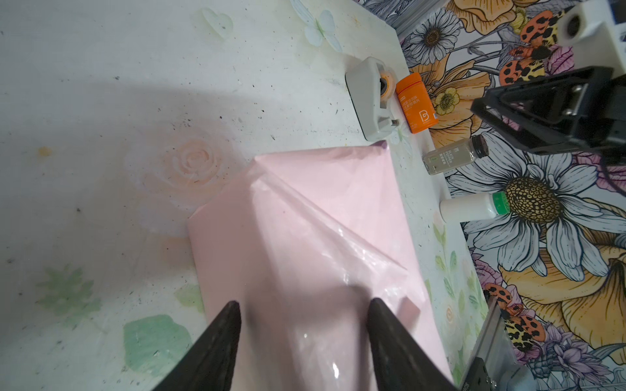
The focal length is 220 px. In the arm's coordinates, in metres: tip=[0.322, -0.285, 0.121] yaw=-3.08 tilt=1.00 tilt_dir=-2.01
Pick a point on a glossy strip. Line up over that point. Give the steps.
Glossy strip: at (338, 243)
Spot straight below the gripper: (303, 315)
Offset right in the picture ≈ 0.002 m
Offset up in the picture ≈ 0.026 m
Picture right, in the arm's axes = (cos(yaw), sin(yaw)) = (cos(-3.08), sin(-3.08)) = (-0.998, -0.062)
Picture up, in the arm's axes = (-sin(yaw), cos(yaw)) = (0.062, -0.998)
Move = offset right · picture right + offset up · picture up = 0.002 · (-0.998, -0.062) + 0.026 · (0.062, -0.998) = (0.000, -0.026) m
Goal = tip + move = (0.322, -0.285) + (0.000, -0.026) = (0.322, -0.311) m
Distance to move = √(0.000² + (-0.026)²) = 0.026 m
Already lined up (within 0.02 m)? 0.026 ≥ 0.02, so no
